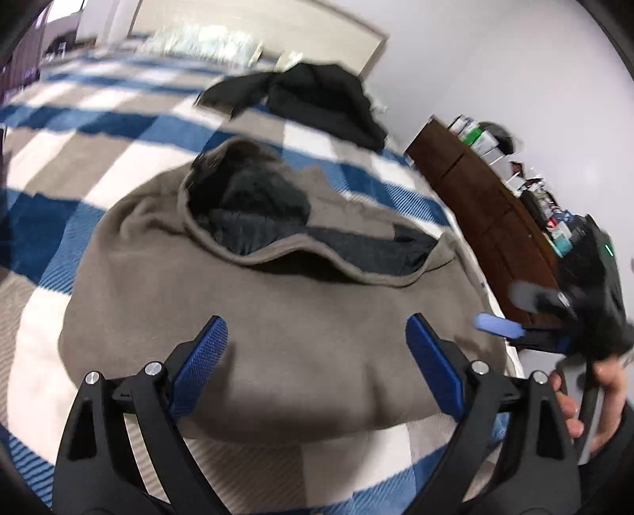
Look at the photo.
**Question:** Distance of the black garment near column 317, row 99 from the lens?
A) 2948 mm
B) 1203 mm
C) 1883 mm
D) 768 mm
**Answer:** D

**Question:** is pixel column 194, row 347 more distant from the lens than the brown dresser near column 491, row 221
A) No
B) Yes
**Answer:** A

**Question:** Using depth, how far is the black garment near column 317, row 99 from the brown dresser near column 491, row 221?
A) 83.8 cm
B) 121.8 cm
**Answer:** A

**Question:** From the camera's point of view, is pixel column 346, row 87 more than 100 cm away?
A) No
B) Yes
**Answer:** A

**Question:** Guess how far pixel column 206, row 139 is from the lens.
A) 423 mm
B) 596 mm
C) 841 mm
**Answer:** A

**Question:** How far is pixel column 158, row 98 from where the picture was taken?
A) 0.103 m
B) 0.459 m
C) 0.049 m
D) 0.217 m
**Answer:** B

